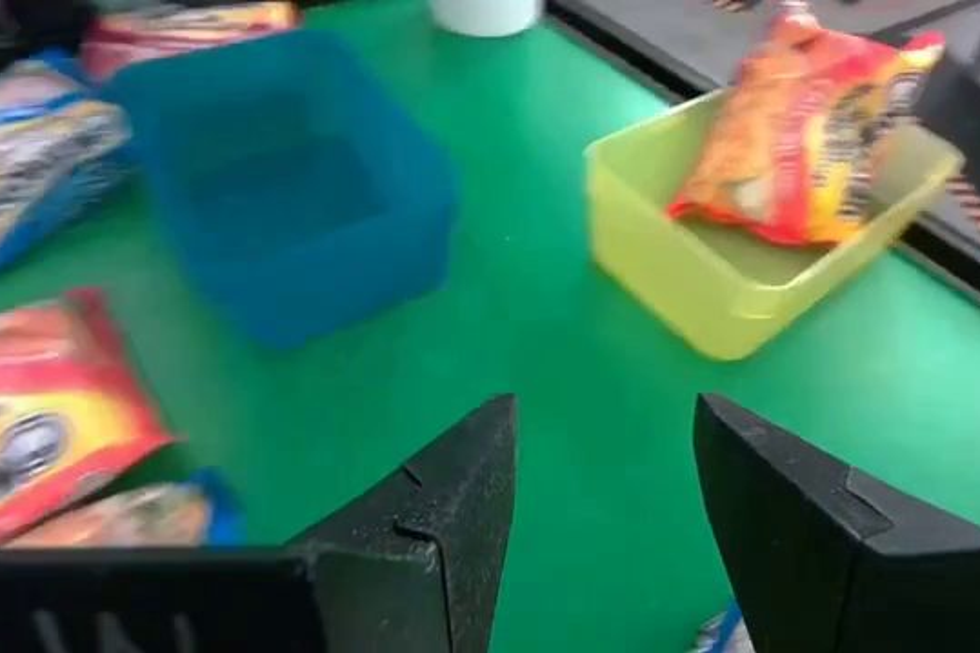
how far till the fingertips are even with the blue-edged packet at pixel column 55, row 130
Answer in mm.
approx. 250 mm
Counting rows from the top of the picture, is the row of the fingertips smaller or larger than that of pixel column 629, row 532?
smaller
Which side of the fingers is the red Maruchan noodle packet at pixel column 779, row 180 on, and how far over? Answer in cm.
11.3 cm to the right
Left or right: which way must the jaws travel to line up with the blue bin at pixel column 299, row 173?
left
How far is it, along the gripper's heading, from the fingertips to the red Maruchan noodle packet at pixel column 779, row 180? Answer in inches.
approx. 10.0 in
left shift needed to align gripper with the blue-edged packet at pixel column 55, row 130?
yes
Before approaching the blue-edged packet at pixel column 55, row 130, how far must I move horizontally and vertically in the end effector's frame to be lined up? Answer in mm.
295 mm to the left and 42 mm up
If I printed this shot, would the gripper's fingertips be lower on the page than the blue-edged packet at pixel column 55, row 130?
yes
